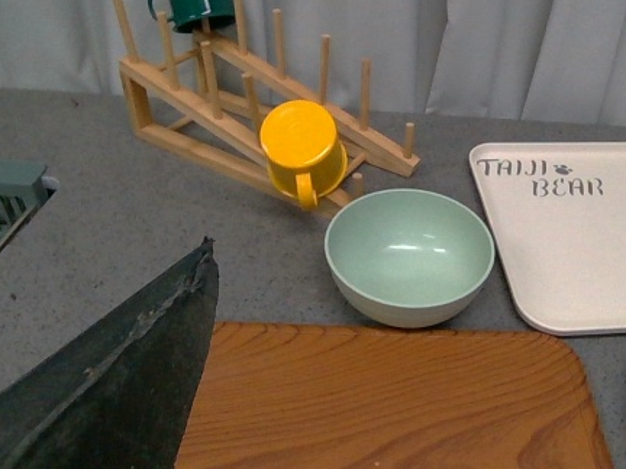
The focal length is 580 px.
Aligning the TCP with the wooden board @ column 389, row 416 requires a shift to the left.
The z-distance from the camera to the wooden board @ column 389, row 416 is 15.0in.
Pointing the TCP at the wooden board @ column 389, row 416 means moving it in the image down.
